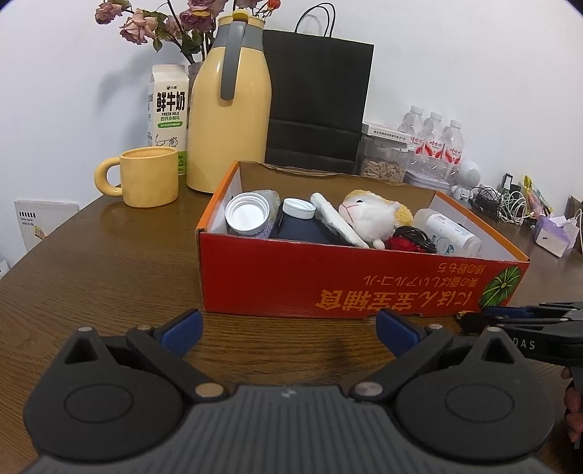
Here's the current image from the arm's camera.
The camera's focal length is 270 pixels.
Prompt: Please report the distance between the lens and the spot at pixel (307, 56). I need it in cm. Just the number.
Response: 45.7

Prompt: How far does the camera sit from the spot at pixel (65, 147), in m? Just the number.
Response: 0.604

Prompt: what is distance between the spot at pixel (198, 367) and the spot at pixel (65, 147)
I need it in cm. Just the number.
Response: 88.1

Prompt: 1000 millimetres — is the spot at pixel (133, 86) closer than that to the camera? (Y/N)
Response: Y

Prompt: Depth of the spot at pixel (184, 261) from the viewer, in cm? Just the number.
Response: 26.2

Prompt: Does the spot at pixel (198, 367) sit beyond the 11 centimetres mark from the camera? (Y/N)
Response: Y

